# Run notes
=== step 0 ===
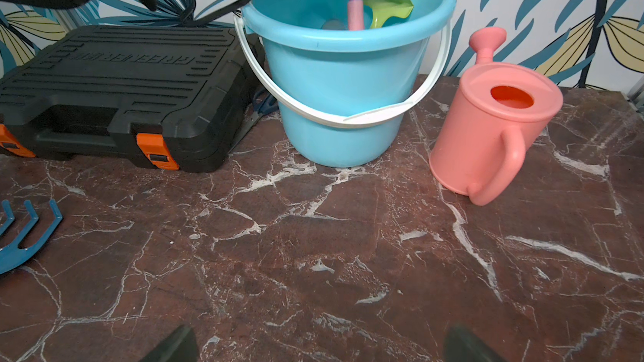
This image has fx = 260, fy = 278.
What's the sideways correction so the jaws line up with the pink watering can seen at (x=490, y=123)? 0.170 m right or so.
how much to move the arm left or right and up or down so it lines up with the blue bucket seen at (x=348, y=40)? 0.022 m right and 0.095 m up.
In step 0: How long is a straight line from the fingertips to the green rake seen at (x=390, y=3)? It measures 0.362 m.
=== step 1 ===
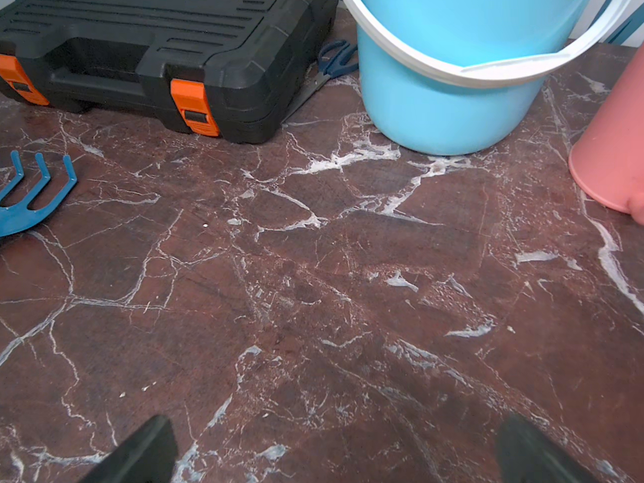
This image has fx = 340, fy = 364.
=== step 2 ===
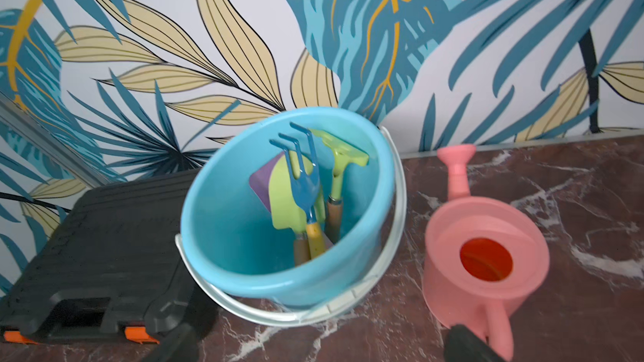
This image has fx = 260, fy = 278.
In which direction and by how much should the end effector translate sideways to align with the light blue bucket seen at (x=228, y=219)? From here, 0.111 m left.
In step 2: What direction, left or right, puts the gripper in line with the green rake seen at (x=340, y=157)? The green rake seen at (x=340, y=157)? right.
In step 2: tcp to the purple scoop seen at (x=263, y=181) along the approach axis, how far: Roughly 0.255 m.
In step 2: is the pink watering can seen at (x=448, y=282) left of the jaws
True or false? False.
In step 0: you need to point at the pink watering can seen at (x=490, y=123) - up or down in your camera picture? The gripper should go up.
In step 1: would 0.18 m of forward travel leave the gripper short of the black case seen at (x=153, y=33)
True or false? True.
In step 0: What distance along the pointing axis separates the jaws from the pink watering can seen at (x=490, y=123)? 0.198 m or so.
